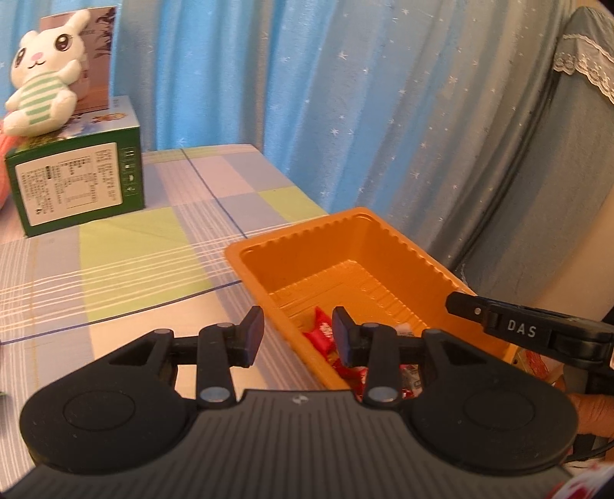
Estimate the camera's range to the checked tablecloth at column 127, row 265. [centimetres] Return JSON.
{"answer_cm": 29.7}
Estimate the camera's range to the green box at column 77, row 180. [centimetres] Return JSON.
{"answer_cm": 29.1}
Estimate the camera's range to point column 217, row 259. [centimetres] Return JSON.
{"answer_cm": 34.3}
Estimate the camera's range to point column 152, row 309. [centimetres] Return JSON.
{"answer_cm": 26.5}
